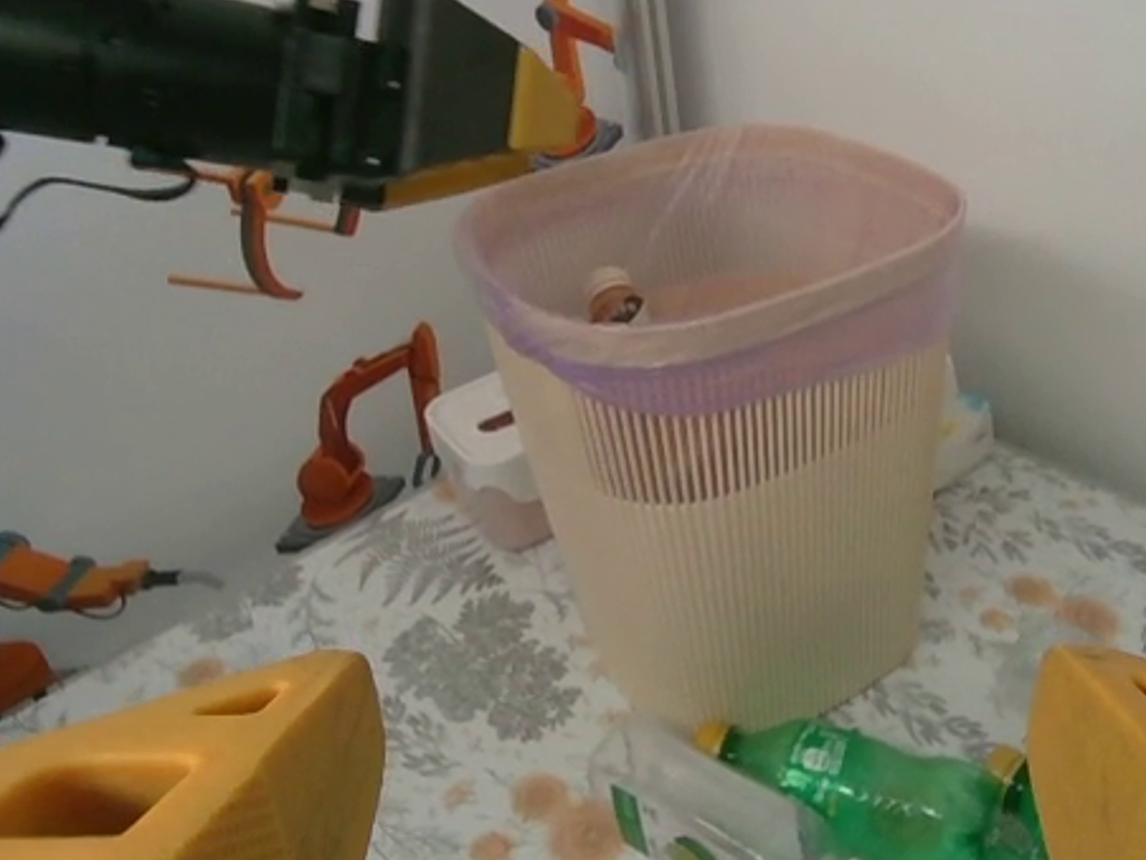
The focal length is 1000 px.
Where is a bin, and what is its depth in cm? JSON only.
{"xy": [728, 450], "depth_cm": 47.1}
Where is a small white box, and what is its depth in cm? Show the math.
Position in the image: (470, 419)
Edge pixels: (459, 387), (512, 548)
Span in the image = sqrt((512 - 459)^2 + (548 - 387)^2) = 169 px
Real span: about 14.1 cm
Distance = focal length * real span / span in the image = 1000 * 14.1 / 169 = 83.4 cm
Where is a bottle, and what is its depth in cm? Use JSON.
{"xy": [908, 813], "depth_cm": 49.5}
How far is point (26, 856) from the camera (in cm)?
5.9
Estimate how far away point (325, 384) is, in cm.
85.1
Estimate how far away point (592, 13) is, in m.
0.923
